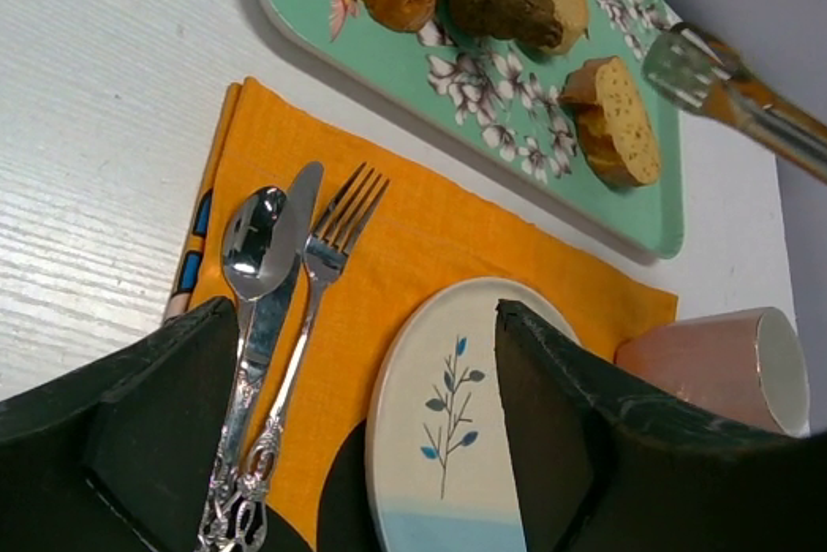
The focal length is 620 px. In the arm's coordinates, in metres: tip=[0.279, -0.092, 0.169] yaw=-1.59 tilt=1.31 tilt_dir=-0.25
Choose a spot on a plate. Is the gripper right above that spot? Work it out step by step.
Plate: pixel (441, 494)
Going straight down, the gripper lands at: (139, 374)
Error right in the picture ≈ 0.167 m
Error up in the picture ≈ -0.050 m
Picture right, in the arm's axes = (cos(yaw), sin(yaw)) = (cos(-1.59), sin(-1.59)) = (-0.019, -1.000)
Picture up, in the arm's axes = (-sin(yaw), cos(yaw)) = (1.000, -0.019)
Move = error right · picture right + error up · picture up = 0.167 · (-0.019, -1.000) + (-0.050) · (1.000, -0.019) = (-0.053, -0.166) m
Goal = tip + move = (0.279, -0.092) + (-0.053, -0.166) = (0.226, -0.258) m
Length of the move = √((-0.053)² + (-0.166)²) = 0.174 m
Lined up (within 0.02 m)? 0.174 ≥ 0.02, so no
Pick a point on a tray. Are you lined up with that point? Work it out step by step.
Tray: pixel (487, 94)
Going straight down, the gripper lands at: (139, 374)
Error right in the picture ≈ 0.215 m
Error up in the picture ≈ 0.218 m
Picture right, in the arm's axes = (cos(yaw), sin(yaw)) = (cos(-1.59), sin(-1.59)) = (-0.019, -1.000)
Picture up, in the arm's axes = (-sin(yaw), cos(yaw)) = (1.000, -0.019)
Move = error right · picture right + error up · picture up = 0.215 · (-0.019, -1.000) + 0.218 · (1.000, -0.019) = (0.214, -0.219) m
Goal = tip + move = (0.279, -0.092) + (0.214, -0.219) = (0.493, -0.311) m
Length of the move = √(0.214² + (-0.219)²) = 0.306 m
Lined up (within 0.02 m)? 0.306 ≥ 0.02, so no
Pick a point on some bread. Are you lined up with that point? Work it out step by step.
Bread: pixel (617, 141)
Going straight down, the gripper lands at: (139, 374)
Error right in the picture ≈ 0.341 m
Error up in the picture ≈ 0.214 m
Picture right, in the arm's axes = (cos(yaw), sin(yaw)) = (cos(-1.59), sin(-1.59)) = (-0.019, -1.000)
Picture up, in the arm's axes = (-sin(yaw), cos(yaw)) = (1.000, -0.019)
Move = error right · picture right + error up · picture up = 0.341 · (-0.019, -1.000) + 0.214 · (1.000, -0.019) = (0.208, -0.345) m
Goal = tip + move = (0.279, -0.092) + (0.208, -0.345) = (0.487, -0.437) m
Length of the move = √(0.208² + (-0.345)²) = 0.403 m
Lined up (within 0.02 m)? 0.403 ≥ 0.02, so no
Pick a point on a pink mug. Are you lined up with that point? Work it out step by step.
Pink mug: pixel (734, 364)
Going straight down, the gripper lands at: (139, 374)
Error right in the picture ≈ 0.341 m
Error up in the picture ≈ 0.027 m
Picture right, in the arm's axes = (cos(yaw), sin(yaw)) = (cos(-1.59), sin(-1.59)) = (-0.019, -1.000)
Picture up, in the arm's axes = (-sin(yaw), cos(yaw)) = (1.000, -0.019)
Move = error right · picture right + error up · picture up = 0.341 · (-0.019, -1.000) + 0.027 · (1.000, -0.019) = (0.021, -0.342) m
Goal = tip + move = (0.279, -0.092) + (0.021, -0.342) = (0.300, -0.434) m
Length of the move = √(0.021² + (-0.342)²) = 0.343 m
Lined up (within 0.02 m)? 0.343 ≥ 0.02, so no
